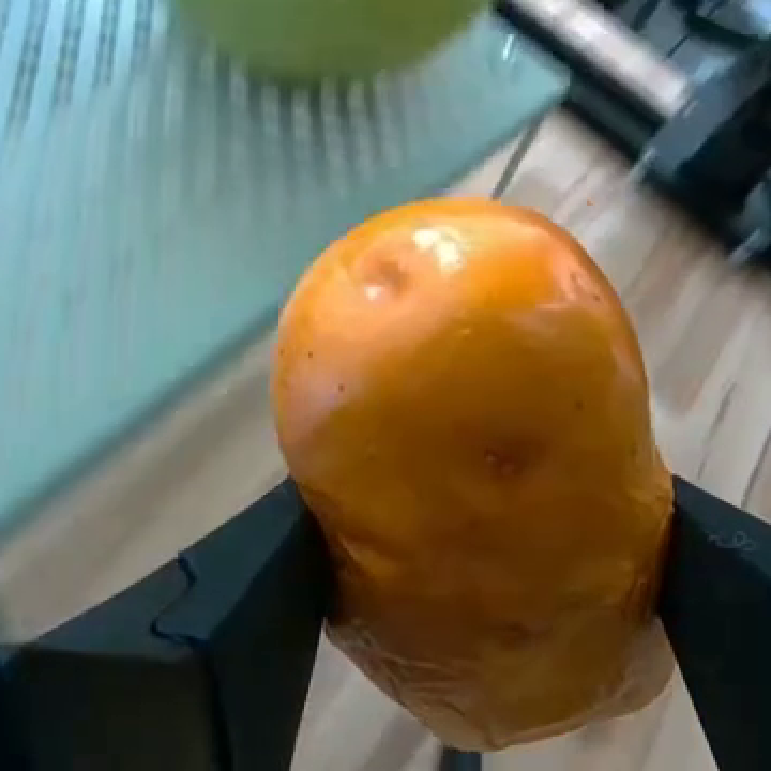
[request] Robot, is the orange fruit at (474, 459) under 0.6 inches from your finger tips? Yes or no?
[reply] No.
